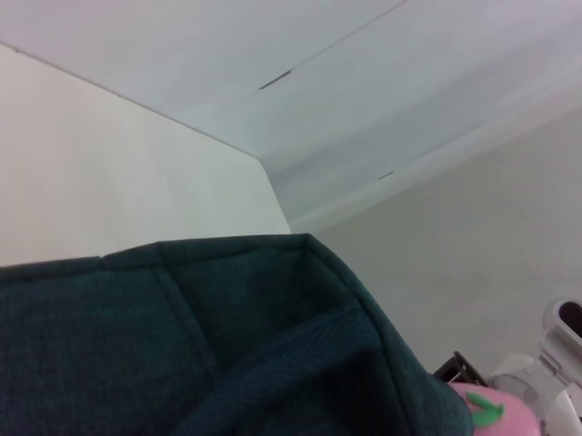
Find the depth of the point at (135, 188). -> I'd say 508 millimetres.
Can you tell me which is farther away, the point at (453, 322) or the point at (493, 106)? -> The point at (453, 322) sits farther back.
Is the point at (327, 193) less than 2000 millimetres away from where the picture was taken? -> yes
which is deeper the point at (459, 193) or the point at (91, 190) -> Farther: the point at (459, 193)
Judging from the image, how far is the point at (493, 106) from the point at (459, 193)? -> Looks like 436 millimetres.
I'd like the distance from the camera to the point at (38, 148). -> Somewhere near 410 millimetres.
